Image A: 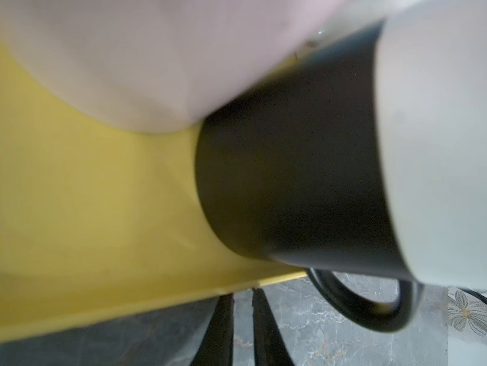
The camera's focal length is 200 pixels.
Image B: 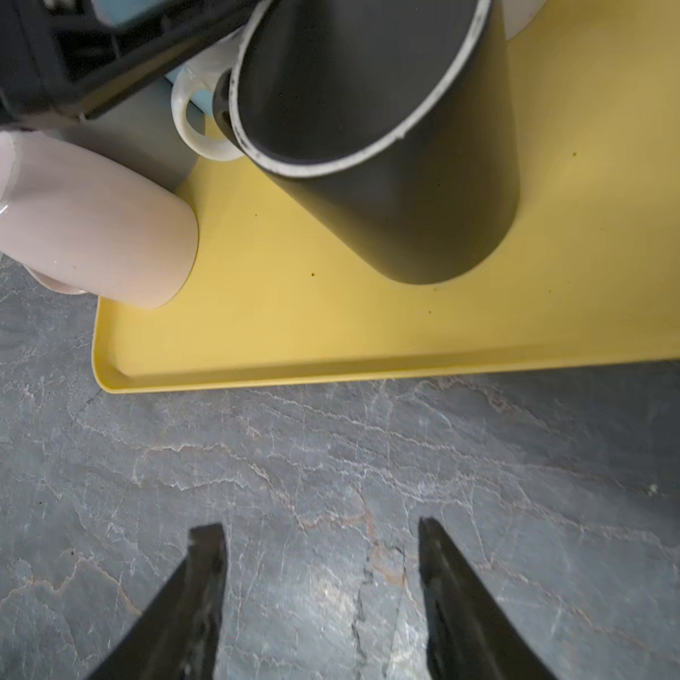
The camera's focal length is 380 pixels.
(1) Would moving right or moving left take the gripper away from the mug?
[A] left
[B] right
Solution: [B] right
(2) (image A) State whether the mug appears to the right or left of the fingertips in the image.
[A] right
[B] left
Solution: [A] right
